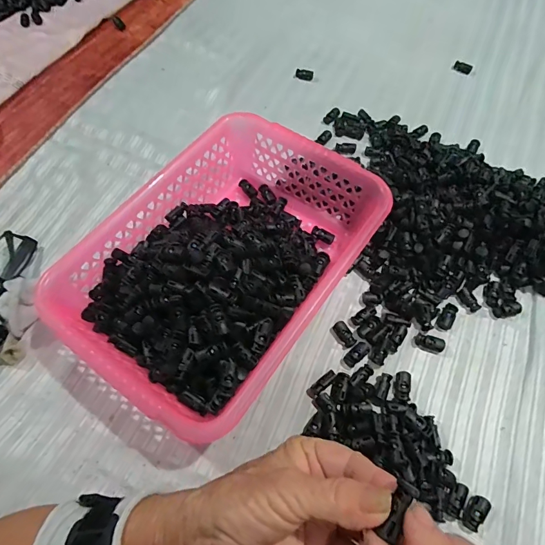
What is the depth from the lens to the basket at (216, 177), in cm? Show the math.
Edge pixels: (297, 133), (112, 387)
Physical size across the view ≈ 31.9 cm
Size in the image = √((297 - 112)² + (387 - 133)²) = 314 px
Focal length ≈ 380 px
Depth = focal length × physical size / size in the image = 380 × 31.9 / 314 = 38.6 cm
